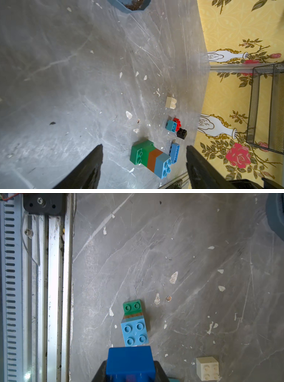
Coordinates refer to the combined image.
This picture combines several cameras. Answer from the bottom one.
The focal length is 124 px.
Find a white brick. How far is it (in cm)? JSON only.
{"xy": [207, 368], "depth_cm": 22.4}
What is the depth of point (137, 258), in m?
0.23
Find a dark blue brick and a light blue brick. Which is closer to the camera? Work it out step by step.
Dark blue brick: pixel (129, 361), depth ≈ 8.0 cm
Light blue brick: pixel (134, 333), depth ≈ 17.1 cm
Comparison: 8.0 < 17.1
Closer: dark blue brick
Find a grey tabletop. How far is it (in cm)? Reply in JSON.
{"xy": [196, 243], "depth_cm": 22.5}
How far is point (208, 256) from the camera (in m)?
0.23
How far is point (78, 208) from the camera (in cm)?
22.9
